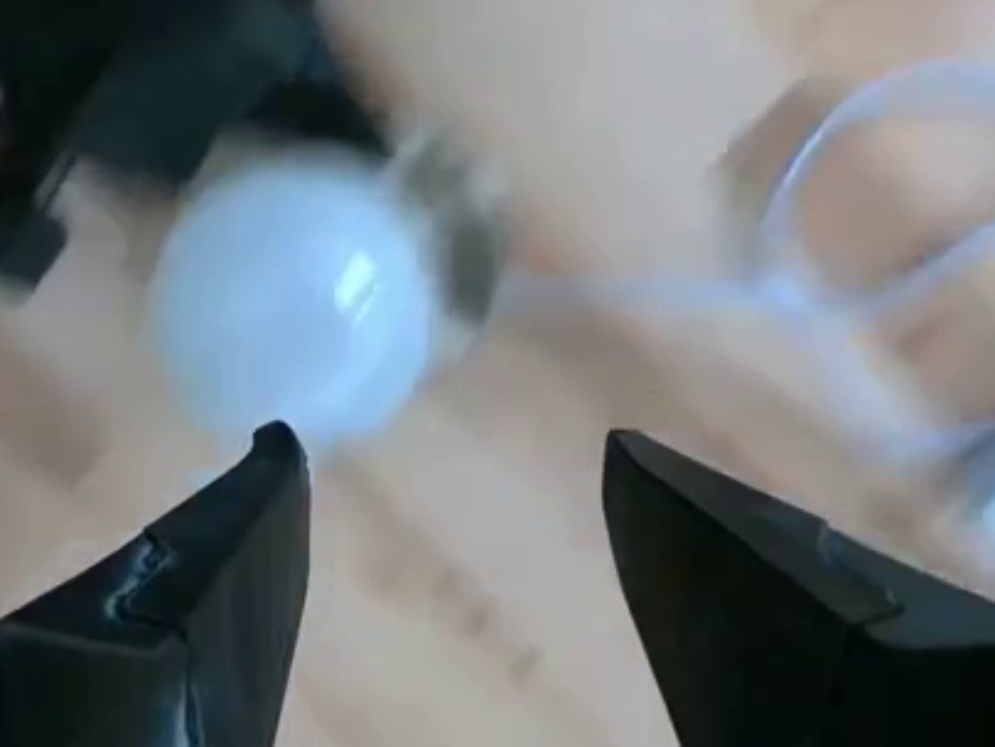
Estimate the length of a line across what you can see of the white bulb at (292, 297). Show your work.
Physical size ~ 5.6 cm
Edges: (154, 279), (434, 316)
Apparent size = sqrt((434 - 154)**2 + (316 - 279)**2) = 282 px
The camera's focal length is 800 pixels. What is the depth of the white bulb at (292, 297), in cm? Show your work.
Depth = focal length * physical size / apparent size = 800 * 5.6 / 282 = 15.9 cm
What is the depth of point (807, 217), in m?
0.278
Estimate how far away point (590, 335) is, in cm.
29.2
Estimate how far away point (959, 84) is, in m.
0.266
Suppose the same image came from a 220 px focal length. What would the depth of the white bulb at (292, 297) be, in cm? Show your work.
Depth = focal length * physical size / apparent size = 220 * 5.6 / 282 = 4.4 cm
